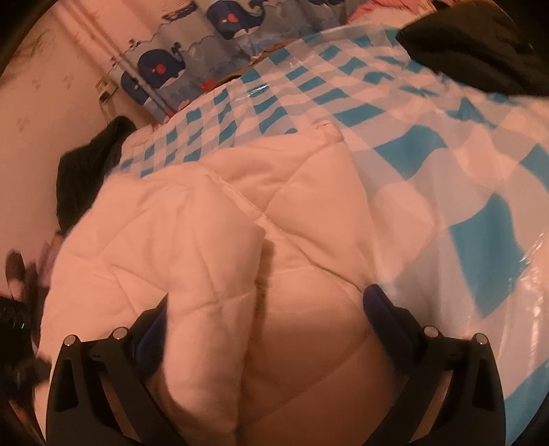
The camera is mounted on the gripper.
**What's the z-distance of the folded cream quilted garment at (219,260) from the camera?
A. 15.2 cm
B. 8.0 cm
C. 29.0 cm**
B

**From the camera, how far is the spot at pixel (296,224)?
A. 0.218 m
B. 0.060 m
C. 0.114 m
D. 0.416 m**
C

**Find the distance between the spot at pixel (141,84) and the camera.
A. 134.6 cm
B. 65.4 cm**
B

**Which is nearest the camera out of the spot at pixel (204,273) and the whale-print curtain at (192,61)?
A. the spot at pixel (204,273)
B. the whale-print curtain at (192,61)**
A

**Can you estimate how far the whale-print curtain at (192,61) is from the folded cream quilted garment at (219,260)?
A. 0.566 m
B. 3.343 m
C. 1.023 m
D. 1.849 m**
C

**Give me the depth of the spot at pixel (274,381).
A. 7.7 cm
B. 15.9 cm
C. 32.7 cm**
A

